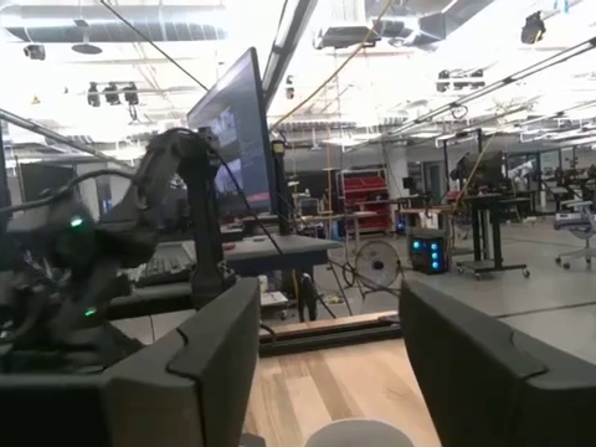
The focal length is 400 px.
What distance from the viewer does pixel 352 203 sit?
554.5cm

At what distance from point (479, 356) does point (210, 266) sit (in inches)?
26.43

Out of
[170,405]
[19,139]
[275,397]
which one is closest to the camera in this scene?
[170,405]

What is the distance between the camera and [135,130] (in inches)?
186.91

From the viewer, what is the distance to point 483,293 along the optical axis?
4323 mm

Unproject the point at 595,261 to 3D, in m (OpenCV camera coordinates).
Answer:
(3.811, 0.486, 5.127)

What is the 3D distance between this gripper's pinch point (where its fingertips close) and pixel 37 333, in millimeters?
382

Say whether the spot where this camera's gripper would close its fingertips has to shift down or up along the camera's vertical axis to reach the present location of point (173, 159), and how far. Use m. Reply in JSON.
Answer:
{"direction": "up", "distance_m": 0.116}

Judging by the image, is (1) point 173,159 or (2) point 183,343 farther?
(1) point 173,159

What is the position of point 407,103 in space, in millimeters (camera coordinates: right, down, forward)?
(1492, -1627, 5450)

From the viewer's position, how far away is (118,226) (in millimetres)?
495

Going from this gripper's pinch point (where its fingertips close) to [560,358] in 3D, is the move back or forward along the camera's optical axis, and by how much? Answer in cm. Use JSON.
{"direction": "back", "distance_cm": 4.5}

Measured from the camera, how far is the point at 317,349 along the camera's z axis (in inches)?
30.87

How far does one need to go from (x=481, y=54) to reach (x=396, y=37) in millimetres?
1612

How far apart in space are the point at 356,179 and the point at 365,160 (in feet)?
1.117

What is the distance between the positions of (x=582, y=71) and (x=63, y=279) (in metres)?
6.738

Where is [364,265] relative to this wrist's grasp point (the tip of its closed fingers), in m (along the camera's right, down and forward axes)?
(0.842, 0.516, 5.047)

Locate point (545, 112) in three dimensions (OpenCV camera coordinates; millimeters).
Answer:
(3485, -1563, 5633)

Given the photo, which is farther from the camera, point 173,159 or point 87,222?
point 173,159

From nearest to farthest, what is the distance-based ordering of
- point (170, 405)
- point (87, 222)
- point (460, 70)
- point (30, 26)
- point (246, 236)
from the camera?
1. point (170, 405)
2. point (87, 222)
3. point (246, 236)
4. point (30, 26)
5. point (460, 70)

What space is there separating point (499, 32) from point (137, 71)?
4172 mm

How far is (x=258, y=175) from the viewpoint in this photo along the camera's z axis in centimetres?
116.7

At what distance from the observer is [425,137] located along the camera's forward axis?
18.723 ft

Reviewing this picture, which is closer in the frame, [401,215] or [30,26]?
[30,26]

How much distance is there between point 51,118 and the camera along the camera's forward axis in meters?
4.447

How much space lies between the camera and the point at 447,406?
0.080 m

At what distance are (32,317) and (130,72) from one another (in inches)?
190.70
